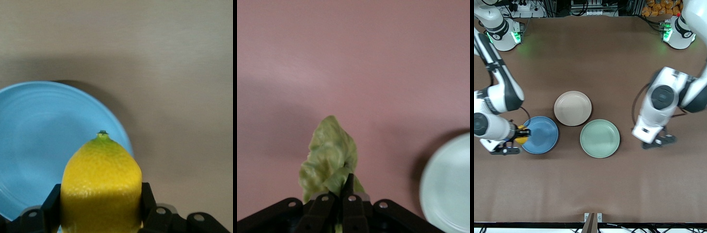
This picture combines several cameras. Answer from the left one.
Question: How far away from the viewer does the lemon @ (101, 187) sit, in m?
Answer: 0.120

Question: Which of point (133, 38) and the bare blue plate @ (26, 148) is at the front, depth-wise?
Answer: point (133, 38)

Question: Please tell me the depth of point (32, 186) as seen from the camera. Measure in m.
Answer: 0.265

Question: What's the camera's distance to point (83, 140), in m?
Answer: 0.246

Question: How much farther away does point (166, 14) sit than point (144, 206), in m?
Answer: 0.090

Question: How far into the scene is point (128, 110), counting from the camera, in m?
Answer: 0.242

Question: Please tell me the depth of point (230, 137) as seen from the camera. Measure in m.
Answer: 0.246

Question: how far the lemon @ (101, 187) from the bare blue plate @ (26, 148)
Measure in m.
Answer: 0.169

